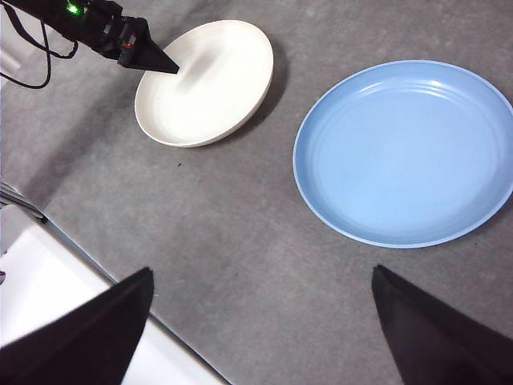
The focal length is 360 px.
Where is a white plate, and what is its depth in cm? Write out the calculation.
Pixel: (187, 108)
Opposite edges: (152, 137), (259, 30)
Size in the image = √((259 − 152)² + (137 − 30)²) = 151 px
Real size ≈ 19.7 cm
Depth = focal length × real size ÷ size in the image = 360 × 19.7 ÷ 151 = 47.0 cm
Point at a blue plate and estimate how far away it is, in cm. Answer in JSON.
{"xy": [403, 150], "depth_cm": 35.5}
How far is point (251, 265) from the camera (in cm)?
36.5
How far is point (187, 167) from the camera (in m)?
0.449
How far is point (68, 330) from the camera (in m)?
0.082
